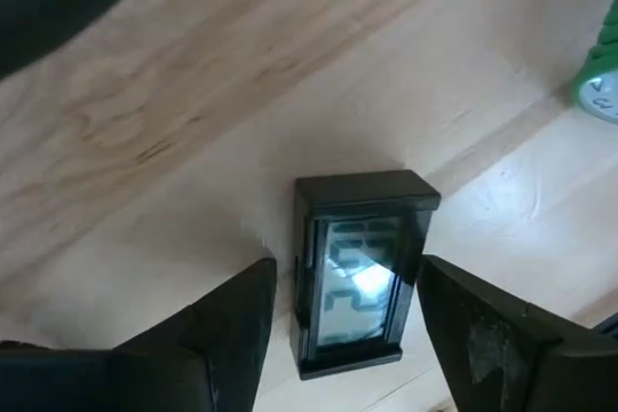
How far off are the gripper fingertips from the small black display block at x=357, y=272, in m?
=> 0.009 m
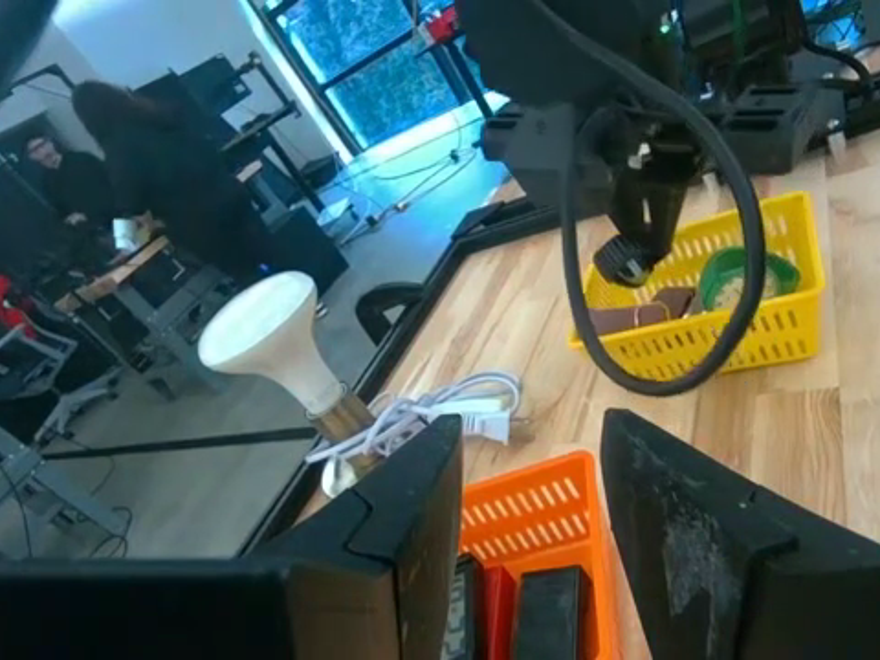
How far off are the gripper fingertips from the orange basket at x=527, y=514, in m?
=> 0.234 m
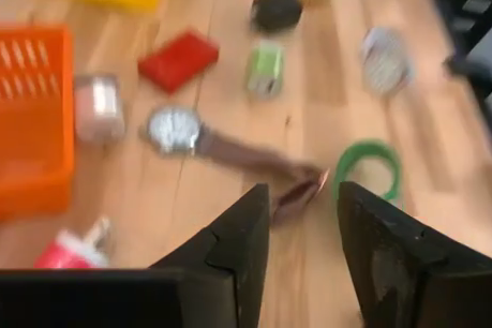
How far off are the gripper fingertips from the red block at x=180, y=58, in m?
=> 0.211 m
